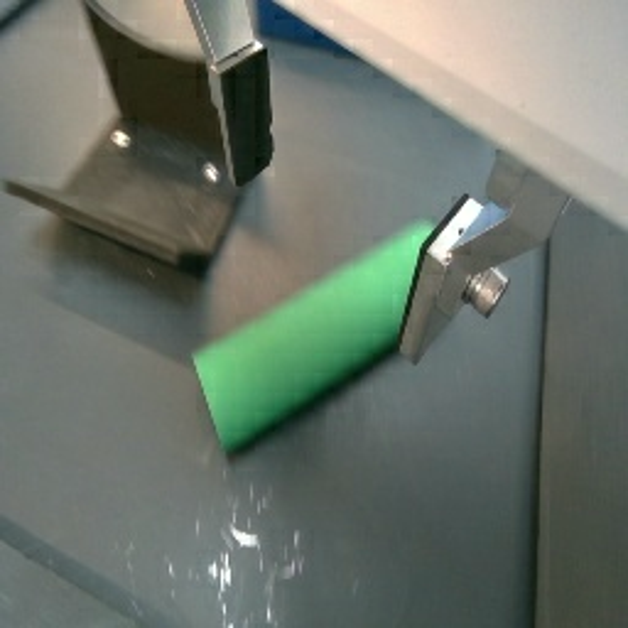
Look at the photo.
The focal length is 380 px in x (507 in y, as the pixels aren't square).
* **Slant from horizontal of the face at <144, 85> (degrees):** 90
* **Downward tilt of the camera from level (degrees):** 57
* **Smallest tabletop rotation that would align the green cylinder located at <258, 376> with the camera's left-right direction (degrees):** 29
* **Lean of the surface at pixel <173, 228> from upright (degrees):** 89
